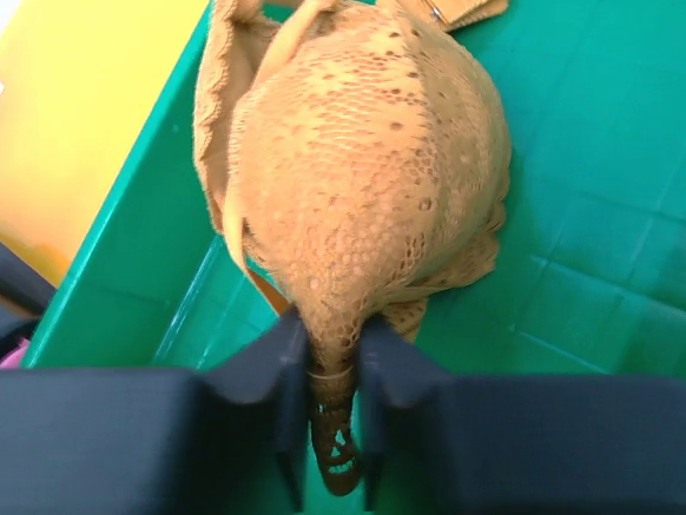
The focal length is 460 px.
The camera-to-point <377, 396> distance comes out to 7 cm.
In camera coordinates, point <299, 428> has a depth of 9 cm.
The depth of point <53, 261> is 26 cm.
